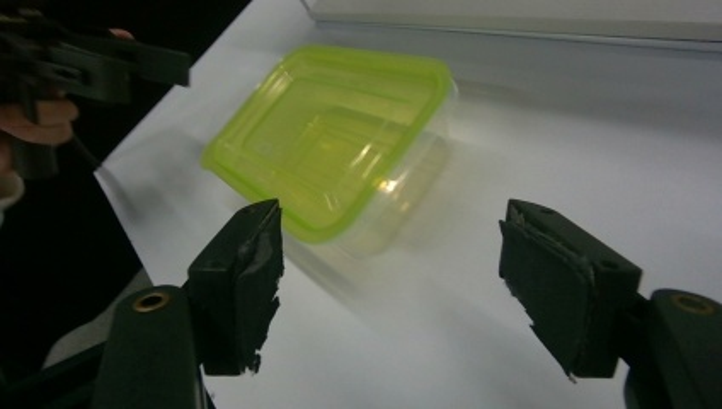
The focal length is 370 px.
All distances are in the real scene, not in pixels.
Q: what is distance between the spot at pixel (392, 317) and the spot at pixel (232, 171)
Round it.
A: Estimated: 13 cm.
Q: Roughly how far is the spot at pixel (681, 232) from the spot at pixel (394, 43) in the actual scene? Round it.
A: That's roughly 23 cm.
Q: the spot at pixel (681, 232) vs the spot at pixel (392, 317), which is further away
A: The spot at pixel (392, 317), I'd say.
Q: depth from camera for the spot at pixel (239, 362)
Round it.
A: Approximately 7 cm.
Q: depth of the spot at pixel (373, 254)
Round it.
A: I'd estimate 20 cm.
